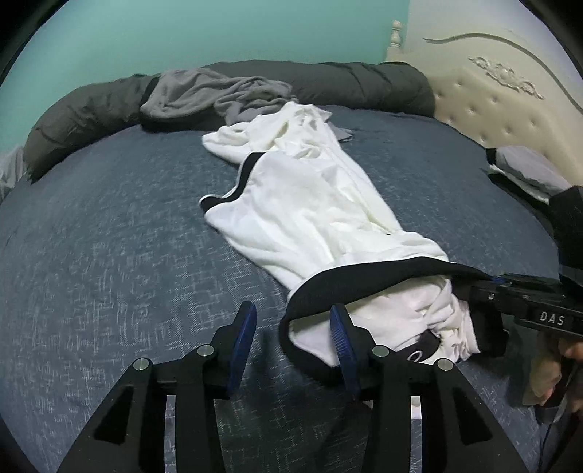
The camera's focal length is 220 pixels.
Q: distance between the blue bed at pixel (109, 237) and the point at (116, 261)? Use centimetres. 4.9 centimetres
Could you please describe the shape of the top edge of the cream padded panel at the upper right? Its top edge is curved like an arch.
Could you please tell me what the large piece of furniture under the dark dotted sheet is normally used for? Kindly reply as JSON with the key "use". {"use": "sleeping"}
Find the distance between the dark rolled duvet at pixel (364, 84) and the camera. Use centimetres. 68.7 centimetres
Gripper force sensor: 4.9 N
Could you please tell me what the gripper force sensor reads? The gripper force sensor reads 4.9 N.
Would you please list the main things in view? Bed, clothing, rolled bedding, headboard, robot grippers
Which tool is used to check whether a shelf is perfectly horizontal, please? A spirit level
